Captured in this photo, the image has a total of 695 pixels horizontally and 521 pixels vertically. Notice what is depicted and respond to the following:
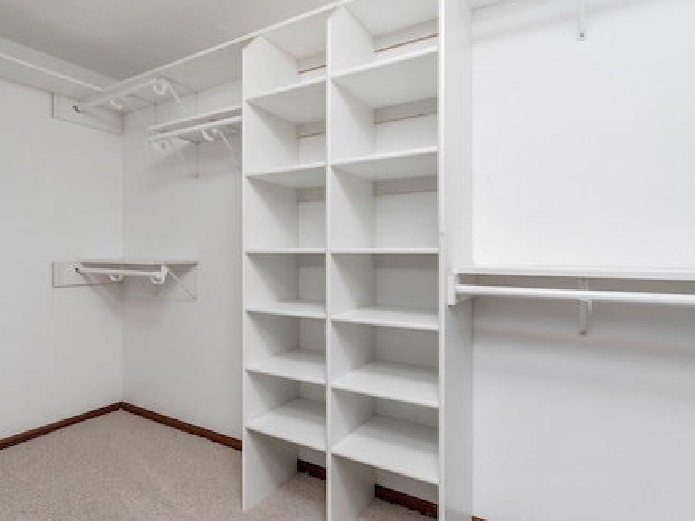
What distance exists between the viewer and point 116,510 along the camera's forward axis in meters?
1.87

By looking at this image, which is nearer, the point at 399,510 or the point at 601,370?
the point at 601,370

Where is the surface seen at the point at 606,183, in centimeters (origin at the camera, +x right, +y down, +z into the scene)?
(93, -28, 148)

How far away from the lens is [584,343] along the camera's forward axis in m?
1.53

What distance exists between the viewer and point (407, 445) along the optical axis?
1676 mm

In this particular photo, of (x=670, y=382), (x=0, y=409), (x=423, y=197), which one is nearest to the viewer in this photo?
(x=670, y=382)

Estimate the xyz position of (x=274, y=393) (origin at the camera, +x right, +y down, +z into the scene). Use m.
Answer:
(-0.36, 0.65, 2.04)

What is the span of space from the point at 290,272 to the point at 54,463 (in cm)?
165

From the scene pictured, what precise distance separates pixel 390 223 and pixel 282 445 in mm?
1229

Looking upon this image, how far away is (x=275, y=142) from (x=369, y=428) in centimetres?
139

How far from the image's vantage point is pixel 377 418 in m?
1.93

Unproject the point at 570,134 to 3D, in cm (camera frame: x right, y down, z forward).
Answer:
(82, -47, 153)

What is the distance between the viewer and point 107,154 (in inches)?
112

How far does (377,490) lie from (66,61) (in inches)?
118

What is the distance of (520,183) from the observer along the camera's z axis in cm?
163

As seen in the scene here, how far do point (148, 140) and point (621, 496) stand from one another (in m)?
2.92

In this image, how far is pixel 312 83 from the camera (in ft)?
5.38

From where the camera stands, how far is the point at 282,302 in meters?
2.05

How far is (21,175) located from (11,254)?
18.7 inches

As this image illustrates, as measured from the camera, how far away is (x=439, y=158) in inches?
55.5

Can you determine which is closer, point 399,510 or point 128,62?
point 399,510

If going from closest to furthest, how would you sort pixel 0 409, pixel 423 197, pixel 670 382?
pixel 670 382 → pixel 423 197 → pixel 0 409

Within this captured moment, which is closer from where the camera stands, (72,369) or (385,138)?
(385,138)
